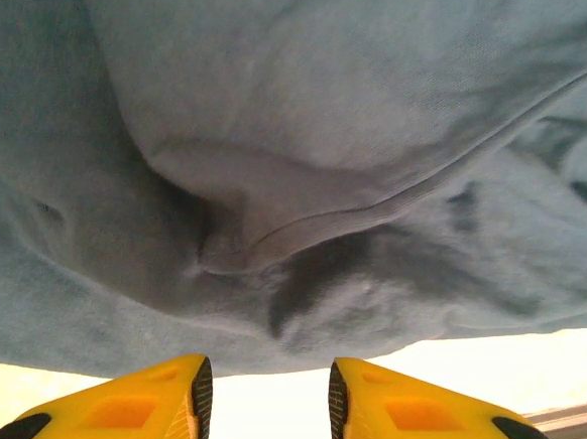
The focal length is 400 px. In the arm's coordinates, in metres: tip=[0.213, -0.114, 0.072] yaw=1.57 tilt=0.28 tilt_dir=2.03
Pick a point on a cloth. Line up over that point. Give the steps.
Cloth: pixel (261, 177)
Where the gripper would land: (235, 283)
Error right in the image: about 0.011 m
Error up in the image: about 0.036 m
Image right, in the arm's axes = (cos(yaw), sin(yaw)) = (cos(1.57), sin(1.57)) = (0.001, 1.000)
Image up, in the arm's axes = (-sin(yaw), cos(yaw)) = (-1.000, 0.001)
Move = error right * image right + error up * image up = 0.011 * (0.001, 1.000) + 0.036 * (-1.000, 0.001) = (-0.036, 0.011) m
Target = tip + move = (0.213, -0.114) + (-0.036, 0.011) = (0.177, -0.103) m
Length of the move = sqrt((-0.036)^2 + 0.011^2) = 0.038 m
Lined up before the move (within 0.02 m)? 0.038 >= 0.02, so no
